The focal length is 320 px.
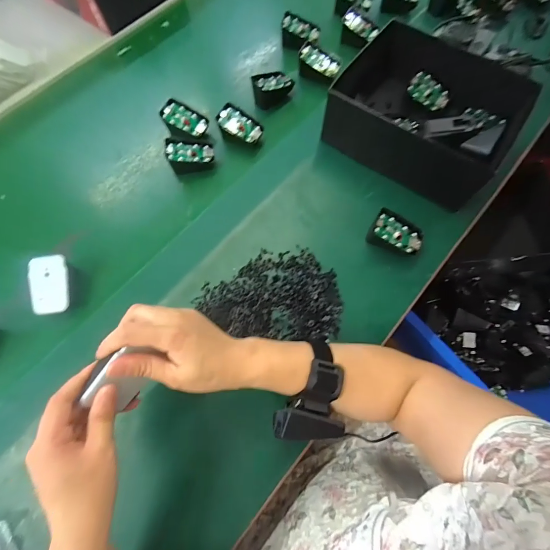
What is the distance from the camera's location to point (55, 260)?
1.281ft

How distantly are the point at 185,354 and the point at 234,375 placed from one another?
49 millimetres

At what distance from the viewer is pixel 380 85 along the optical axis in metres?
0.498

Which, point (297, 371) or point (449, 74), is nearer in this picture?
point (297, 371)

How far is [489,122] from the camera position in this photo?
0.469m

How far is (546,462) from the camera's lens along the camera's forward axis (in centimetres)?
18.8

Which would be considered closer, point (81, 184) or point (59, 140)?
point (59, 140)

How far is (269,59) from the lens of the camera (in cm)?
78.2

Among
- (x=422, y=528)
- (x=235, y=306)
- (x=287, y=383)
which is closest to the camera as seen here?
(x=422, y=528)

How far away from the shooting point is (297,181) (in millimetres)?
472

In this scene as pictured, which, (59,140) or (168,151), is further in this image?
(59,140)

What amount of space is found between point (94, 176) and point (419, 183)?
1.803 ft

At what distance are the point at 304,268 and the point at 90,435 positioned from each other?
286mm

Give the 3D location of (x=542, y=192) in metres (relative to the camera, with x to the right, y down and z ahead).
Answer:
(0.469, -0.144, 0.561)

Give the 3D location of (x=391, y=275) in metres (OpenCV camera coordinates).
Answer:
(0.154, 0.001, 0.424)

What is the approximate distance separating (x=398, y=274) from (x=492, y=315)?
324 mm

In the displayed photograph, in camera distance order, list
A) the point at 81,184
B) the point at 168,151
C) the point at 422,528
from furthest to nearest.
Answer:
the point at 81,184, the point at 168,151, the point at 422,528

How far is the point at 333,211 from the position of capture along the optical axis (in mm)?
469

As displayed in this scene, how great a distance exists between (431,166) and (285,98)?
262 mm

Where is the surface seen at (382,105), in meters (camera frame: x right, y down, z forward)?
(0.169, -0.265, 0.502)

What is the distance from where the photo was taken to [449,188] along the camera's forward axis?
0.440 meters

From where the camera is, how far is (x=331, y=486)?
0.386 m

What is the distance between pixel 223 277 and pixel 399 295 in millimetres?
230
